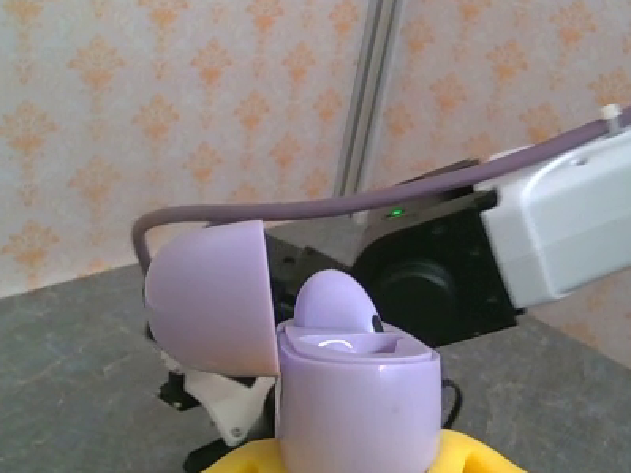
Q: Need the camera-distance difference: point (321, 149) minus point (209, 22). Give it in centimetres.
A: roughly 22.4 cm
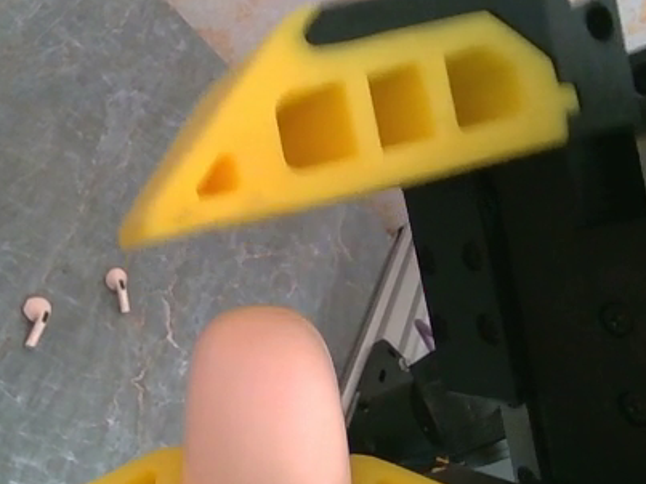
Q: Need the camera-distance difference: point (369, 271) minus point (496, 290). Give it in centimetres.
A: roughly 54.4 cm
